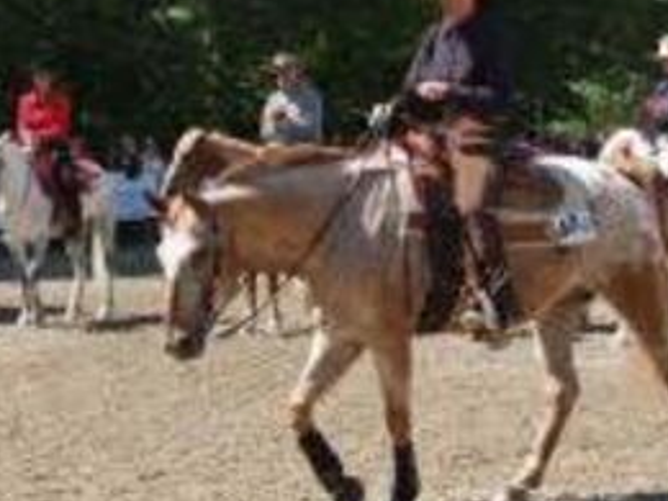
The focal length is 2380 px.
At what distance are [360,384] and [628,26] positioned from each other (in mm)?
44507

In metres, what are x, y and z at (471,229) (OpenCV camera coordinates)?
(0.72, -0.11, 12.44)

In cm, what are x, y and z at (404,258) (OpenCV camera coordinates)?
(36, 4, 1223)

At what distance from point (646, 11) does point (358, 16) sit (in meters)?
12.6

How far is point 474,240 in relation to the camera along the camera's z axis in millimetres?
12460

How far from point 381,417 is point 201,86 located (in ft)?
111

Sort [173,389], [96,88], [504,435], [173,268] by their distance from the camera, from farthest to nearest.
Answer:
[96,88]
[173,389]
[504,435]
[173,268]

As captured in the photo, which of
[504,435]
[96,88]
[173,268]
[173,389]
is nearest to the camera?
[173,268]

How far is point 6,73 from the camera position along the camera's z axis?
48702 mm

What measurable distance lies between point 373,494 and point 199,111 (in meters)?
36.9

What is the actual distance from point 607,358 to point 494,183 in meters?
7.47

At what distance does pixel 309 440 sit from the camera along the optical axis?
39.8ft

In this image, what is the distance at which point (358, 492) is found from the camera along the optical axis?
1220 centimetres

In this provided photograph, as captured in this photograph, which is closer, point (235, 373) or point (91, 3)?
point (235, 373)

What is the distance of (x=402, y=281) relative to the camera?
12.2 m

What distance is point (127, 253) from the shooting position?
4044cm

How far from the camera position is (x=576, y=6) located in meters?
60.9

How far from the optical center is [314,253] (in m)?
12.2

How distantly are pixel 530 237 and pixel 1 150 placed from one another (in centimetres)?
1386

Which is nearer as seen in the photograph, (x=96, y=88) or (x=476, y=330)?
(x=476, y=330)

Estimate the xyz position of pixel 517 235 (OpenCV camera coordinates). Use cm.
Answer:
(97, -8, 1262)

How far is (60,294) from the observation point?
2946 cm

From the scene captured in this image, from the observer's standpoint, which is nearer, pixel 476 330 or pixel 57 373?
pixel 476 330
